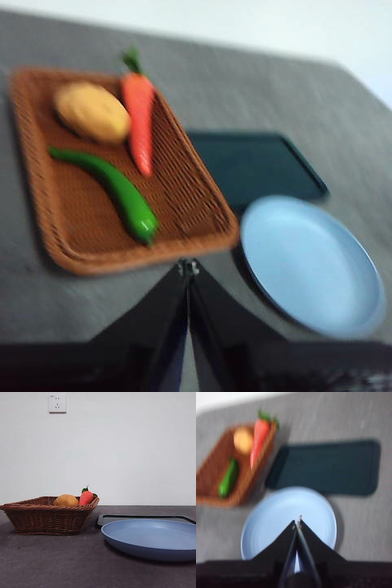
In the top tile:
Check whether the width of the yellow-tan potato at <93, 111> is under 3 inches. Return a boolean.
False

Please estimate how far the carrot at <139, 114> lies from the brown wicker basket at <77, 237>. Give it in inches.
~7.2 inches.

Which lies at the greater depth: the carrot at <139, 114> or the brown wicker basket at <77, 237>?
The carrot.

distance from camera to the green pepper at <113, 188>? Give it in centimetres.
~40.8 centimetres.

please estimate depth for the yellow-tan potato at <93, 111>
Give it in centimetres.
~43.7 centimetres.

